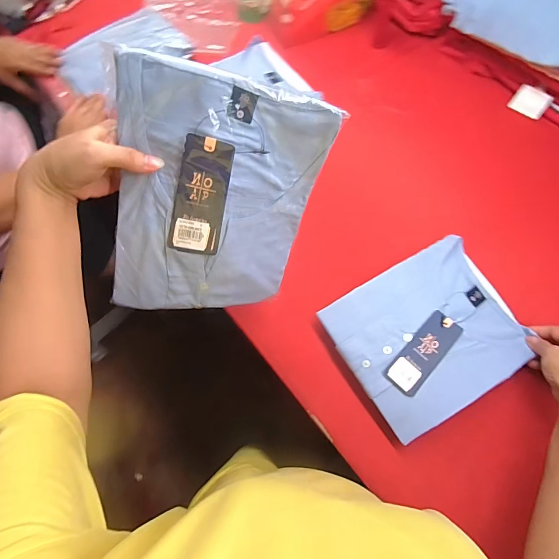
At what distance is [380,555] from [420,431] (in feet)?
0.765

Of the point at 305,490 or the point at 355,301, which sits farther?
the point at 355,301

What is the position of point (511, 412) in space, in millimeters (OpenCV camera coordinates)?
(316, 181, 472)

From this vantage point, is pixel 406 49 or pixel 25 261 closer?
pixel 25 261

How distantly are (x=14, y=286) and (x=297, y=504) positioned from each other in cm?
30.5

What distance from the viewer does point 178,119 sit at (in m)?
0.314

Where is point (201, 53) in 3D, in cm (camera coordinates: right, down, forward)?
(-16.5, -47.8, 73.4)

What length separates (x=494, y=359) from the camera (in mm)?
474

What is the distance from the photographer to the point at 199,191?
345 mm

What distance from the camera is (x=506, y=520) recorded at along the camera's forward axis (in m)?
0.425

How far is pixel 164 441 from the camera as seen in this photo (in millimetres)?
1206

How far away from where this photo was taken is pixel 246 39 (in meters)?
0.747

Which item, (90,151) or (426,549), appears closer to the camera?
(426,549)

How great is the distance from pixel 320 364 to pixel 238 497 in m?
0.274

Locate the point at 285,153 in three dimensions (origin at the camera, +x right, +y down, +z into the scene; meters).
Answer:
(0.006, -0.131, 0.359)

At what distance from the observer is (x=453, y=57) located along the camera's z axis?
2.355 ft

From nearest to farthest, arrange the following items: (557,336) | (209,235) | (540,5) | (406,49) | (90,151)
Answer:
(90,151)
(209,235)
(557,336)
(540,5)
(406,49)

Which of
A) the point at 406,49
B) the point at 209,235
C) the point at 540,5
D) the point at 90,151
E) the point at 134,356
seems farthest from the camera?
the point at 134,356

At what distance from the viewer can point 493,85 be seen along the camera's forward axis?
68.9 cm

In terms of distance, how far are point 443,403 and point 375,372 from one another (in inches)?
3.65

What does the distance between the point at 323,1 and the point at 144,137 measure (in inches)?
24.66

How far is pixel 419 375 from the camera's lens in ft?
1.521

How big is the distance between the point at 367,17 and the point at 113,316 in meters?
1.156
